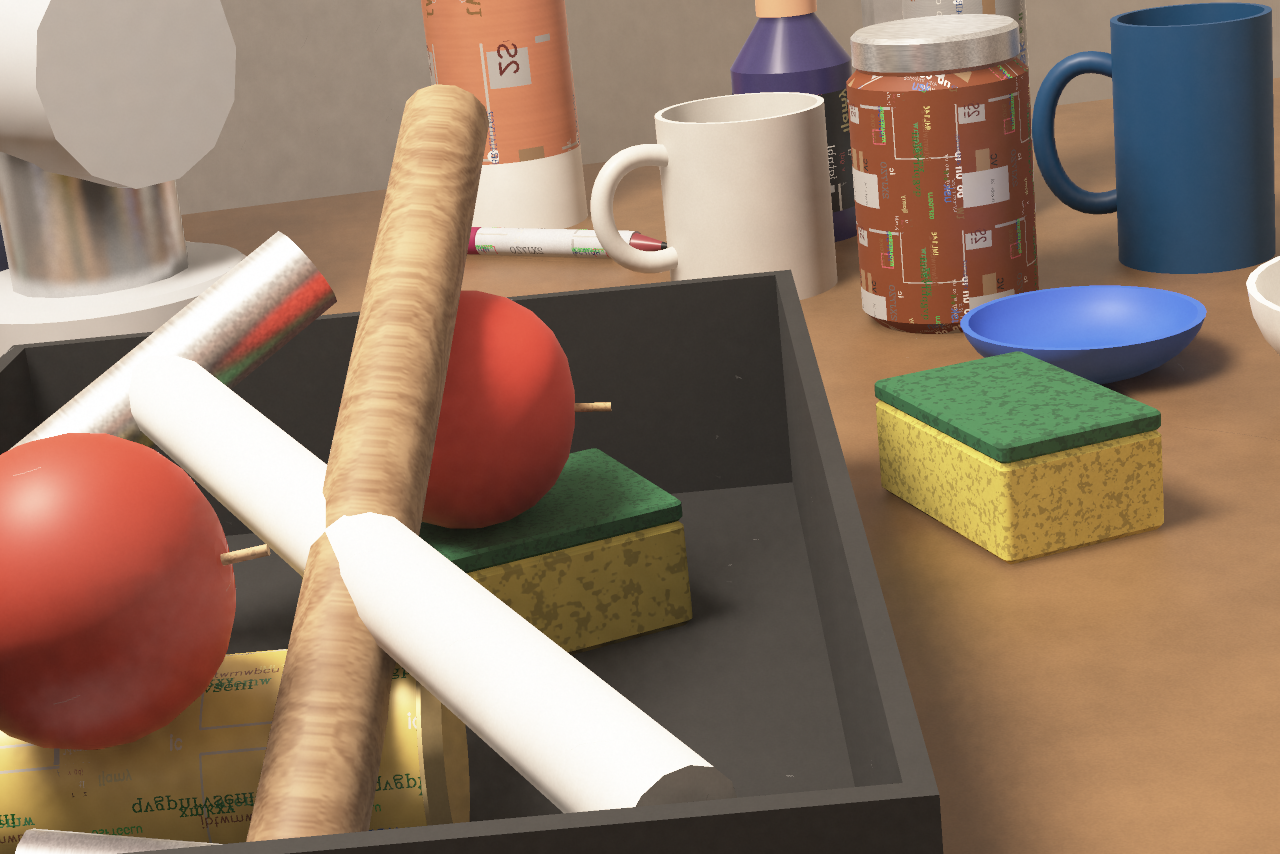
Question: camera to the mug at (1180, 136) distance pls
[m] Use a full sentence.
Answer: The camera's distance to the mug at (1180, 136) comes out to 0.951 m.

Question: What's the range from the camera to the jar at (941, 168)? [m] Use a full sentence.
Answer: From the viewpoint of this photo, the jar at (941, 168) is 0.889 m away.

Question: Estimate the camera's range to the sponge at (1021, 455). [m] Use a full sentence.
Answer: The sponge at (1021, 455) has a depth from the camera of 0.654 m.

